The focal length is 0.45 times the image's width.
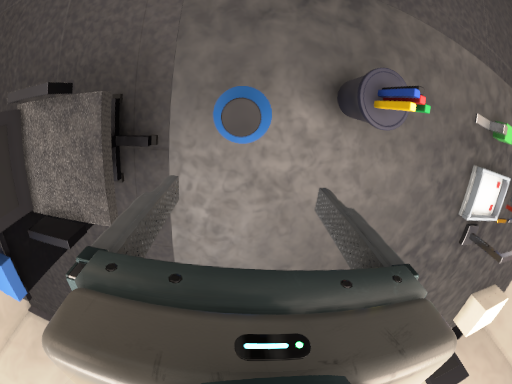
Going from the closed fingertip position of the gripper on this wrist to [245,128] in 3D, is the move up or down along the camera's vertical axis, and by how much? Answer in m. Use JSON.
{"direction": "up", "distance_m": 0.051}

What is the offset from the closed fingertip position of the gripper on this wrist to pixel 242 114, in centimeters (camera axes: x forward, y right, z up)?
(-3.8, -0.4, 6.2)

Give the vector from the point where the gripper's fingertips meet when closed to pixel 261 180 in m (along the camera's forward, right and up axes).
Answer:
(0.214, 0.017, 0.023)

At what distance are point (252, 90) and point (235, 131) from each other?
0.267 ft

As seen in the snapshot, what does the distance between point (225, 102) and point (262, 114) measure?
0.039 m

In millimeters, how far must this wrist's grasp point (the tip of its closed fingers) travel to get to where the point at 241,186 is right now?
217

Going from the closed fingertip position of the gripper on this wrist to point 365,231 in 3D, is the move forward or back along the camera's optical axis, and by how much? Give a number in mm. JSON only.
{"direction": "back", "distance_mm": 76}

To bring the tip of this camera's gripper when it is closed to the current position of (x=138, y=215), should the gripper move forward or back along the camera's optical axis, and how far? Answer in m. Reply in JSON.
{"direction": "back", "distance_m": 0.086}

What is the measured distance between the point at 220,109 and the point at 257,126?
0.220ft

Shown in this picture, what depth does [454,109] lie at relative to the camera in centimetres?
37.7

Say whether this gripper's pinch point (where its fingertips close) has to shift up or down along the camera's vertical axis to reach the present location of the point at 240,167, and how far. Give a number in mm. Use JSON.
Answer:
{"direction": "up", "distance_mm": 46}

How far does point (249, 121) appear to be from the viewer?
0.566 ft

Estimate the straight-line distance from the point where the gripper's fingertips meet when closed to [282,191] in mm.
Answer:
230

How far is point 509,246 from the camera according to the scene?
1.929 ft

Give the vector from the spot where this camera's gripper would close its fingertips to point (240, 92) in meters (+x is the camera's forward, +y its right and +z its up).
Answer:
(0.009, -0.009, 0.102)

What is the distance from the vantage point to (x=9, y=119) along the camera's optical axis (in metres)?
0.454

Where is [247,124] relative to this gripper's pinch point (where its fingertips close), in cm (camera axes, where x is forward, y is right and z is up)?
(-3.5, 0.0, 5.4)

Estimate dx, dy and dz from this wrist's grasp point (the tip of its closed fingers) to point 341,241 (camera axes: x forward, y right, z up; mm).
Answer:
(-56, 67, -33)

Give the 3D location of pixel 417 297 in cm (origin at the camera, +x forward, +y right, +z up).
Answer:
(6.6, 6.1, -4.0)

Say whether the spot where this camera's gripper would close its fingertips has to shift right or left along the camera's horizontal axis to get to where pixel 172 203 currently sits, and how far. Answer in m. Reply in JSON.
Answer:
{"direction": "left", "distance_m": 0.063}
